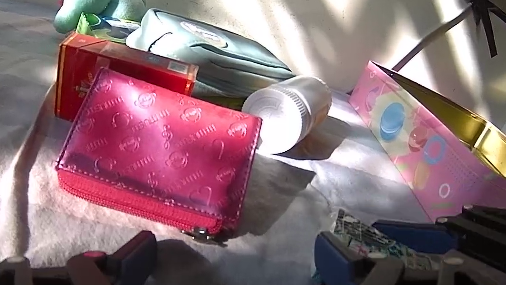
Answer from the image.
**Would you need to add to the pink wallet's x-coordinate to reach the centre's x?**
yes

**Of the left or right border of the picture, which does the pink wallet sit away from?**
right

